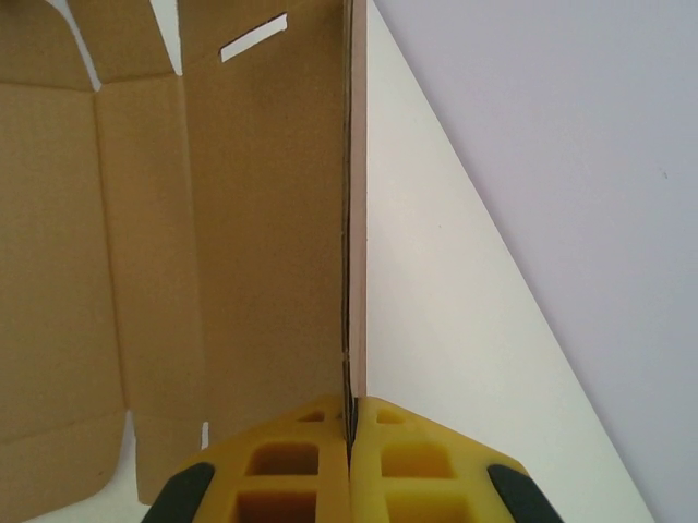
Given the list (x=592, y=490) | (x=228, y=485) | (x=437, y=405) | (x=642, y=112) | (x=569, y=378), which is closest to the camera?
(x=228, y=485)

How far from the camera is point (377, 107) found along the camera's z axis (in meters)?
0.450

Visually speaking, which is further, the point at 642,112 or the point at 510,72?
the point at 510,72

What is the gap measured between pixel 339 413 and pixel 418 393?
0.272m

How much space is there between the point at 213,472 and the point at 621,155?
47.3 cm

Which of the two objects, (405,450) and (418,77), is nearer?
(405,450)

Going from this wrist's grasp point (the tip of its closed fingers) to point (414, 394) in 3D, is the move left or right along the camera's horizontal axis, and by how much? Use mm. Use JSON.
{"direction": "right", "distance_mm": 49}

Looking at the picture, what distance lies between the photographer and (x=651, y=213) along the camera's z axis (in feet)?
1.357

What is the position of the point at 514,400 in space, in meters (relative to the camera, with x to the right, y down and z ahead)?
(0.160, 0.137, 0.417)

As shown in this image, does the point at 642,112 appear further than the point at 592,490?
No

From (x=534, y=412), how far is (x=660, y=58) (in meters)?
0.348

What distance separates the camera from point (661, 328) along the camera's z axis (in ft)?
1.458

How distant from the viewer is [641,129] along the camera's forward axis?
0.396 metres

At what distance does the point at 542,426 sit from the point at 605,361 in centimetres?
13.0

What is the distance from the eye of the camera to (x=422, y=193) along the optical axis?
0.446 metres

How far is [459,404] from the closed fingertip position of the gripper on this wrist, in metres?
0.299

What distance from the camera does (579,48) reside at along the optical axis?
40.8 cm

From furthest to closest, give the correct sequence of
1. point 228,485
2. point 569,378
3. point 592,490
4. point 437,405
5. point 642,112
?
1. point 569,378
2. point 592,490
3. point 642,112
4. point 437,405
5. point 228,485

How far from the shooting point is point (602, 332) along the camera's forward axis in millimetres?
485

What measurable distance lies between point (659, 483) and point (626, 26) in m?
0.509

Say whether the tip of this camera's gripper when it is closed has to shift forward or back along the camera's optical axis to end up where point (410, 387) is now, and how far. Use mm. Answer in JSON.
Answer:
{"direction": "forward", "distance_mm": 242}

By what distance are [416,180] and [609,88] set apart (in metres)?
0.200

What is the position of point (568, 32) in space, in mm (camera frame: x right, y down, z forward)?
(211, -223, 410)

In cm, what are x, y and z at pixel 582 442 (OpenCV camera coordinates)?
(25.7, 20.3, 46.9)

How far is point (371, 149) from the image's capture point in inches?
16.31

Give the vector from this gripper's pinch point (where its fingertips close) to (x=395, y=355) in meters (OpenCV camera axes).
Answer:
(0.034, 0.040, 0.244)

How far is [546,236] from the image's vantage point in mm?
489
